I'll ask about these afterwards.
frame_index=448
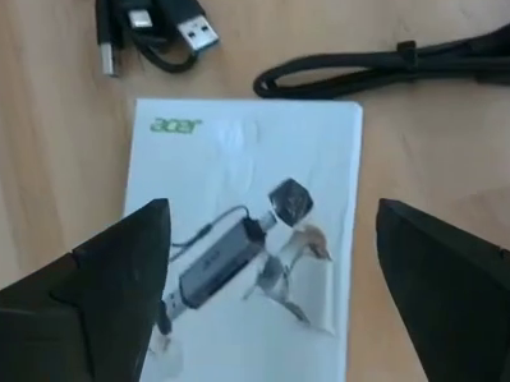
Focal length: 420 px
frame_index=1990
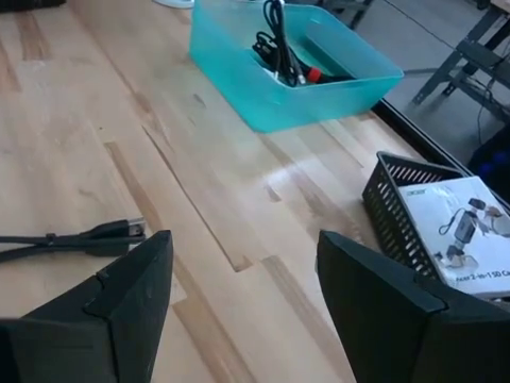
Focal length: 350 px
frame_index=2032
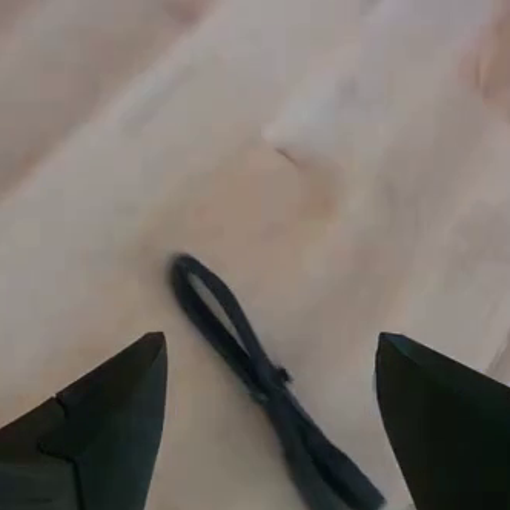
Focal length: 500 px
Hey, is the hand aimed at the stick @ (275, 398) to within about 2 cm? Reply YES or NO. NO
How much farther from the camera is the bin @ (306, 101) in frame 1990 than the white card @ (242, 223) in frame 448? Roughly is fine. 24 cm
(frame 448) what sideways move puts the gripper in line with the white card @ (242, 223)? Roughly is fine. left 1 cm
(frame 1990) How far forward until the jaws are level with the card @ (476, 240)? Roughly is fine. 17 cm
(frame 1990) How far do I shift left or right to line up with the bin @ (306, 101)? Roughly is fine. right 9 cm
